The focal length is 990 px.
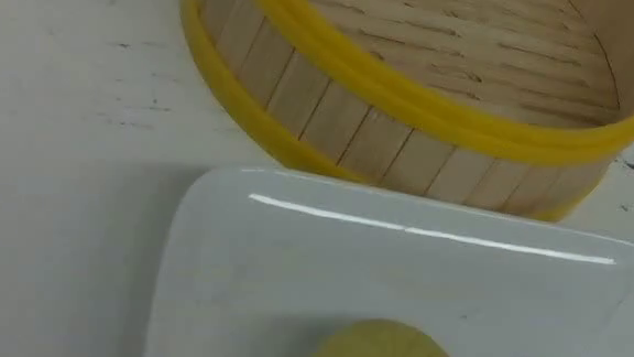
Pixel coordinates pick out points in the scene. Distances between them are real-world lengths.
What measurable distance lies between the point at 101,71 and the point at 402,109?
4.86 inches

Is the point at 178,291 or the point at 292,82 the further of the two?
the point at 292,82

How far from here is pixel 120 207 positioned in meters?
0.37

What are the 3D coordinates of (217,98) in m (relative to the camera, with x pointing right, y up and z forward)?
(-0.041, 0.033, 0.426)

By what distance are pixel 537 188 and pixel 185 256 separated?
152mm

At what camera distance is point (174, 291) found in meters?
0.35

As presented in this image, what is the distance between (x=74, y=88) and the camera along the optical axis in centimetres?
40.1

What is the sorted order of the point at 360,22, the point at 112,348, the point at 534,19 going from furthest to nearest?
the point at 534,19, the point at 360,22, the point at 112,348

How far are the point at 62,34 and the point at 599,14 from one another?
273 mm

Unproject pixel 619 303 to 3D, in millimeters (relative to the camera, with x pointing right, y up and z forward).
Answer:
(133, -56, 427)

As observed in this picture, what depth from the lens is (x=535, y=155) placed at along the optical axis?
0.39 metres

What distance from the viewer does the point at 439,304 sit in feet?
1.28

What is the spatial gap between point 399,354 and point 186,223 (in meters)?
0.09

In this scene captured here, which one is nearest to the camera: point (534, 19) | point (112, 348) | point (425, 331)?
point (112, 348)

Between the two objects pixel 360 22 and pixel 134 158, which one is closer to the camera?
pixel 134 158

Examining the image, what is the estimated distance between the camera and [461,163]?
15.42 inches

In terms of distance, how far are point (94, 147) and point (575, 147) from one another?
0.19 metres

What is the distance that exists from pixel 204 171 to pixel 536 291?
0.15 metres

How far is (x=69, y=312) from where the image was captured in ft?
1.10

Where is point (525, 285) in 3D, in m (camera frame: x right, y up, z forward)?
(0.088, -0.046, 0.414)

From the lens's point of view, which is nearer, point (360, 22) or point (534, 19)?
point (360, 22)

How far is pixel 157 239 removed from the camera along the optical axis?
0.37 meters

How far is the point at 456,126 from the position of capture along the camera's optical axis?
0.38 m
